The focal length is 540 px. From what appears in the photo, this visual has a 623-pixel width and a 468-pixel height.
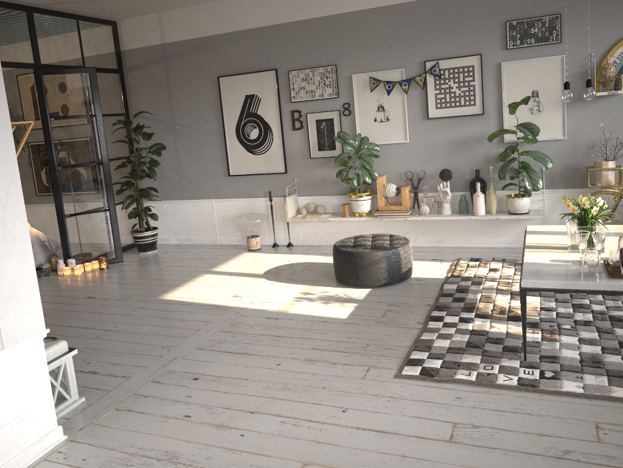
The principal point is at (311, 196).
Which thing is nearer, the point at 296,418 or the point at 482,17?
the point at 296,418

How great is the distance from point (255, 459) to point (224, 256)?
4002 millimetres

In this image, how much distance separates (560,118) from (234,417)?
13.7 feet

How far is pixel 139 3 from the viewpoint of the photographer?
6220 millimetres

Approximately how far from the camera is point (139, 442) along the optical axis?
2.69 m

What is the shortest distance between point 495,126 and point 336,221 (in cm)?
207

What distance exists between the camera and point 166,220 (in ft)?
24.1

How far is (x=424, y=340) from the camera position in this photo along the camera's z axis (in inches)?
138

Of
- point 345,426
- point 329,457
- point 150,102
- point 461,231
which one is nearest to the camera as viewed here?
point 329,457

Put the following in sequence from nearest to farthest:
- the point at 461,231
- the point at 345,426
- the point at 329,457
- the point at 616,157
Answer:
the point at 329,457
the point at 345,426
the point at 616,157
the point at 461,231

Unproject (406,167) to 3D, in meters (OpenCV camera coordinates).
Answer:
(1.05, -0.32, 5.94)

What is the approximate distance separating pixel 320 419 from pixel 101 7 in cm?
545

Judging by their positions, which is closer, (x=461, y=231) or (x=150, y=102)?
(x=461, y=231)

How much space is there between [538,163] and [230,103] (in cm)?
358

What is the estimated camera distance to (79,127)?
243 inches

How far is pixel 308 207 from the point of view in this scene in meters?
6.33

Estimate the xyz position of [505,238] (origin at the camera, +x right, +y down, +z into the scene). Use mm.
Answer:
(2043, 435, 5658)

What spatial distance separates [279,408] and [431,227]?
350 centimetres

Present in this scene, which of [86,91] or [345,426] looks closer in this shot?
[345,426]

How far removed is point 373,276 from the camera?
184 inches

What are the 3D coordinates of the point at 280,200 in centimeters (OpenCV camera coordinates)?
(-38, 4, 661)

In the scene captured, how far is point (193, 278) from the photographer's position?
18.2 ft

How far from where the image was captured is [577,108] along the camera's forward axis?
5202 millimetres
